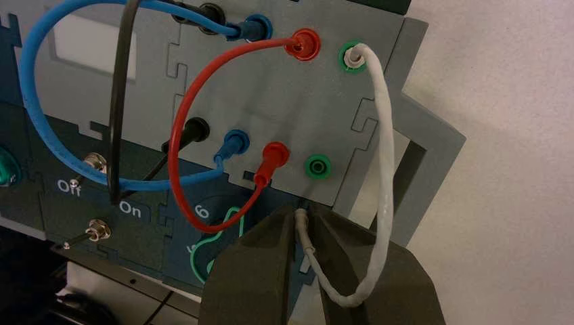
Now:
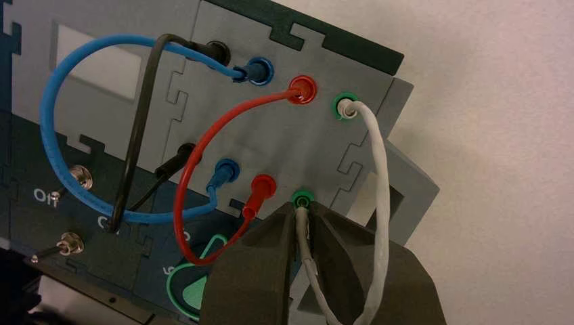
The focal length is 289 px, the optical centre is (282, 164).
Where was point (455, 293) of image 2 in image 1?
[446, 257]
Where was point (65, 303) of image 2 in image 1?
[92, 286]
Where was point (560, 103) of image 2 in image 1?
[540, 53]
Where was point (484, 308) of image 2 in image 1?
[476, 270]
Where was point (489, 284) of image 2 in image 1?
[479, 246]
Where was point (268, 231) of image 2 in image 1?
on the gripper
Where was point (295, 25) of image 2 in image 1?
out of view
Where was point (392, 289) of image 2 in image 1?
on the gripper
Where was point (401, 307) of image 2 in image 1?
on the gripper
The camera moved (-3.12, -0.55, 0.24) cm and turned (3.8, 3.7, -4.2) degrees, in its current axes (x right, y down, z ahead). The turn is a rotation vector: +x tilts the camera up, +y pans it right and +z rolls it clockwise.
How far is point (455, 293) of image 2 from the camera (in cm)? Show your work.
Match in image 1: (446, 257)
Lens distortion: small
Corrected for the turn = (446, 257) rotated by (-3.8, -3.7, 4.2) degrees = (418, 286)
Shift in x = 418 - 455 = -37 px
Pixels from centre = 418 - 282 = 136 px
Depth = (focal length * move right - pixels from centre * move ahead) / shift = (289 * (-3.12) - 136 * 0.24) / (-37) = (-901.68 - 32.64) / (-37) = -934.32 / (-37) = 25.3 cm
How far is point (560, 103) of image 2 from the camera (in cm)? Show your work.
Match in image 1: (540, 53)
Lens distortion: small
Corrected for the turn = (540, 53) rotated by (-3.8, -3.7, 4.2) degrees = (510, 97)
Shift in x = 510 - 560 = -50 px
Pixels from centre = 510 - 282 = 228 px
Depth = (focal length * move right - pixels from centre * move ahead) / shift = (289 * (-3.12) - 228 * 0.24) / (-50) = (-901.68 - 54.72) / (-50) = -956.4 / (-50) = 19.1 cm
